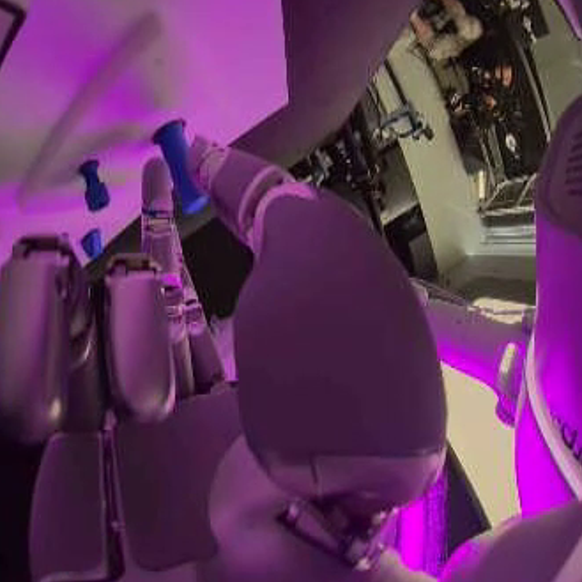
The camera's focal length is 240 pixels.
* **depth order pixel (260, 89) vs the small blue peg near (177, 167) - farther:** Pixel (260, 89)
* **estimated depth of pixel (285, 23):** 10cm
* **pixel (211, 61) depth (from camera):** 9cm
